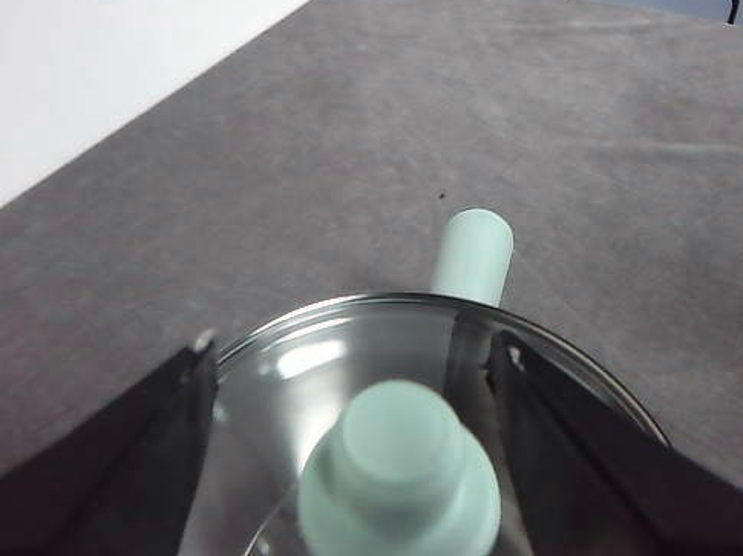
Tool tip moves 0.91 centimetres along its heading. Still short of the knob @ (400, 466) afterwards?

yes

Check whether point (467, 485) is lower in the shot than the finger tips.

yes

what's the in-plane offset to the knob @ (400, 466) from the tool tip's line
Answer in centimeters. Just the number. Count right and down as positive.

0.9, 4.3

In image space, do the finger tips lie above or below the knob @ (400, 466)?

above

